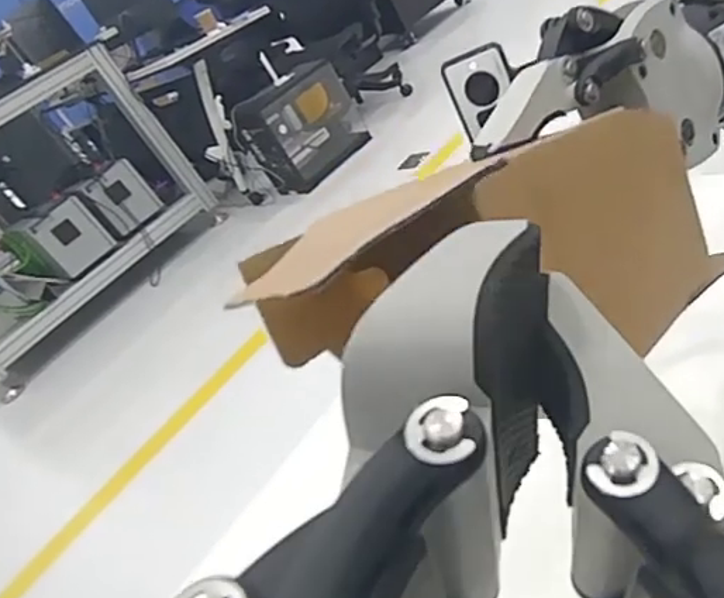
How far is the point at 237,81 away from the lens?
331.9cm

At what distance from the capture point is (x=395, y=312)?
0.107 m

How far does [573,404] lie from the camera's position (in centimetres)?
10.1

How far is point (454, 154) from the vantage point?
104.79 inches

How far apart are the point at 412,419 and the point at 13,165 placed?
3.681m

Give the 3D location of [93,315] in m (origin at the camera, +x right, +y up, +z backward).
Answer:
(-1.133, -0.068, -3.220)

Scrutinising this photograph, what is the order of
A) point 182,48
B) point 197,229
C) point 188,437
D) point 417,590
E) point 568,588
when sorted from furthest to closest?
point 197,229
point 182,48
point 188,437
point 568,588
point 417,590

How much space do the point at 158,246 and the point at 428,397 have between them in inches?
137.41

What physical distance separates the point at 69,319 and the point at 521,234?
11.041 feet

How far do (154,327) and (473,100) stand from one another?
8.403ft

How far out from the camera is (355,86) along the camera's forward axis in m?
3.697

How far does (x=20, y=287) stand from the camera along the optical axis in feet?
9.801

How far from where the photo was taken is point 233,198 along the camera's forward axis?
350.2 cm

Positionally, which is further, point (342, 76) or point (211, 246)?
point (342, 76)

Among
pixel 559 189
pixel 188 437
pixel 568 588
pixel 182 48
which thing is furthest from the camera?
pixel 182 48

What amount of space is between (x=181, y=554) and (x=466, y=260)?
1.704 m

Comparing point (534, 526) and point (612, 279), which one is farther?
point (534, 526)

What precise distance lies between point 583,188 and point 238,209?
3.277 m

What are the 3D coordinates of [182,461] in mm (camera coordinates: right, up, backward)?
(-469, -434, -1954)

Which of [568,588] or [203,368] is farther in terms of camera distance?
[203,368]

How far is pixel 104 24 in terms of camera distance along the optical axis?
3.161 m

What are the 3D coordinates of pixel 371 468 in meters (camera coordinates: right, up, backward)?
(0.001, -0.021, -0.086)

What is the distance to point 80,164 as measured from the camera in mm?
3521
